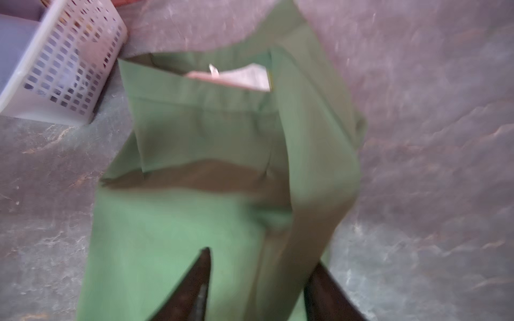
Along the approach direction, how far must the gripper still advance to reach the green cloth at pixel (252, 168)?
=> 0.094 m in the pointing direction.
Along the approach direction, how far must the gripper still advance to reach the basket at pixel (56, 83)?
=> 0.200 m in the pointing direction.
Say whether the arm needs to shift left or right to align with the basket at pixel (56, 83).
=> My answer: left.
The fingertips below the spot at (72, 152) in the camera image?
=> Yes.
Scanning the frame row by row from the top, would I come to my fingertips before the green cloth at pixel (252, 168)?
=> No.
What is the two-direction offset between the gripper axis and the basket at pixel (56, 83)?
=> Go 0.276 m left and 0.062 m up.
